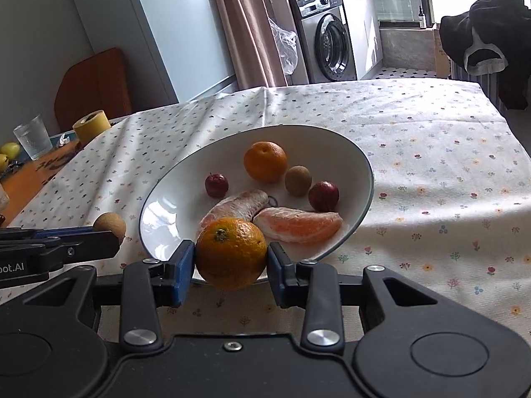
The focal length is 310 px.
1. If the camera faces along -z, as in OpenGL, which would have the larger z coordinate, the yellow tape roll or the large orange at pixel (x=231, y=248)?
The large orange
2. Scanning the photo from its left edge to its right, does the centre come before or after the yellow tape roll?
After
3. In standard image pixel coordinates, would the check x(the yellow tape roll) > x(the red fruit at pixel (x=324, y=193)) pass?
No
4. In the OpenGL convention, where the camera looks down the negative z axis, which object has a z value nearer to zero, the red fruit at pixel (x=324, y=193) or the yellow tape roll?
The red fruit
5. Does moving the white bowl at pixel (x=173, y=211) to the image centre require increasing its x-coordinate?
Yes
